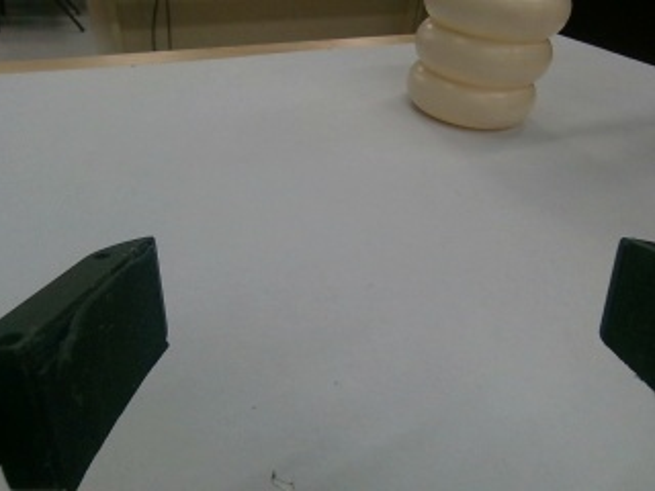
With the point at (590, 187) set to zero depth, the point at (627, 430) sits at -0.136 m.
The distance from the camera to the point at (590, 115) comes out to 0.398 m.
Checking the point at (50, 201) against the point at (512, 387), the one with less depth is the point at (512, 387).
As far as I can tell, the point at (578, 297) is 0.206 m from the camera.
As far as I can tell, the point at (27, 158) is 0.254 m from the camera.
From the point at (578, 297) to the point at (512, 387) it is 0.070 m.
